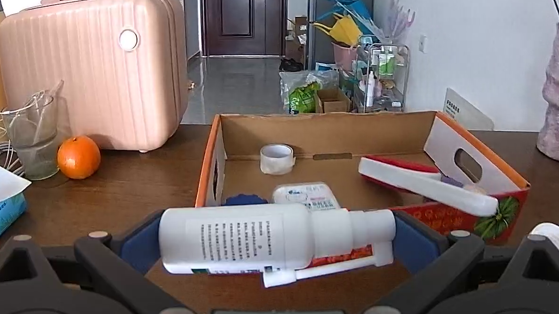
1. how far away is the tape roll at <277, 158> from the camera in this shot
45.3 centimeters
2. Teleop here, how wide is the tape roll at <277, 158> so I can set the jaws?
4.7 centimeters
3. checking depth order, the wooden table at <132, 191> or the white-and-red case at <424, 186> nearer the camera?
The white-and-red case
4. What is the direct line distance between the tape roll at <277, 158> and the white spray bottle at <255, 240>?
33.5 centimeters
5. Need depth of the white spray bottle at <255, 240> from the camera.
11.8 centimeters
